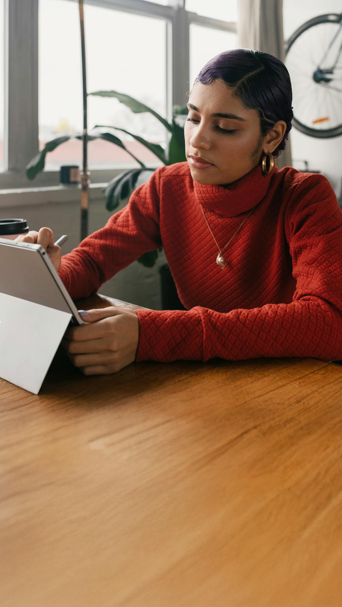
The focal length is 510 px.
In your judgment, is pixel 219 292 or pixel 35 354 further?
pixel 219 292

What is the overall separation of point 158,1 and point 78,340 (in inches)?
96.5

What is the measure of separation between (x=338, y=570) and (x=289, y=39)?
3559mm

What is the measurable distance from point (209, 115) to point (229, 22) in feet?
7.76

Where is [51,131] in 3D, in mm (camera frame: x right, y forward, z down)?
(-523, 2256, -754)

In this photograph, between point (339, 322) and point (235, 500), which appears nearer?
point (235, 500)

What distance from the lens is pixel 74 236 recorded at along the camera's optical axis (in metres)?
2.22

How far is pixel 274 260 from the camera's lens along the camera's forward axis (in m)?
1.13

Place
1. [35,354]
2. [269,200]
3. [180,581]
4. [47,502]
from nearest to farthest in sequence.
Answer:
[180,581]
[47,502]
[35,354]
[269,200]

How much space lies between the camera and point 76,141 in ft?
7.94

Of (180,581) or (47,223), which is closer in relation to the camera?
(180,581)

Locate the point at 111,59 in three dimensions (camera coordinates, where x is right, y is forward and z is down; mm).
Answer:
(-286, 2465, -1169)

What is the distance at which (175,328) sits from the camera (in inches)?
31.8

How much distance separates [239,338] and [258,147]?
0.45 meters

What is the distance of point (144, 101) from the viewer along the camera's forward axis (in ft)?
8.86

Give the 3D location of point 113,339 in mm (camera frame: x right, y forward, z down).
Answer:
(-84, 756, 52)

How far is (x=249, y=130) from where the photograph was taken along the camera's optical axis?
1.02 m

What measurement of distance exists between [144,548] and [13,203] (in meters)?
1.74

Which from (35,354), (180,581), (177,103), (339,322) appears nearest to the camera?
(180,581)

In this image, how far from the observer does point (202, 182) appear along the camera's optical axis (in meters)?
1.06

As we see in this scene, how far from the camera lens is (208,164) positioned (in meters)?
1.02

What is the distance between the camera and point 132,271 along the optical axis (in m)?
2.55

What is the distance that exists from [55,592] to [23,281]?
43cm
